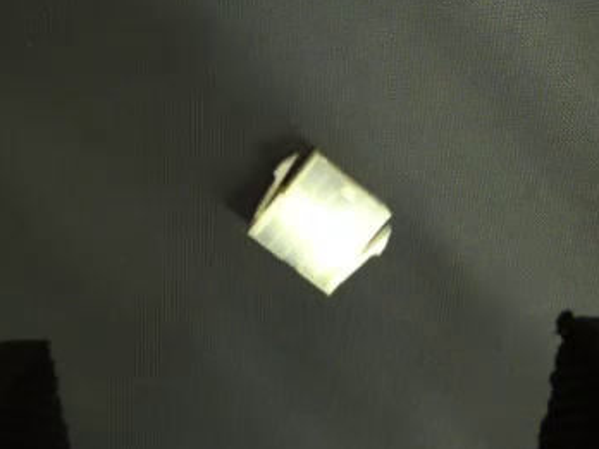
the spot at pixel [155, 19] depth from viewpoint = 0.211 m.
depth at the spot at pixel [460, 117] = 0.220 m.
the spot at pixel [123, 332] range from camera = 0.226 m.
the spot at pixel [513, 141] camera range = 0.222 m.
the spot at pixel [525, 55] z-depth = 0.217 m.
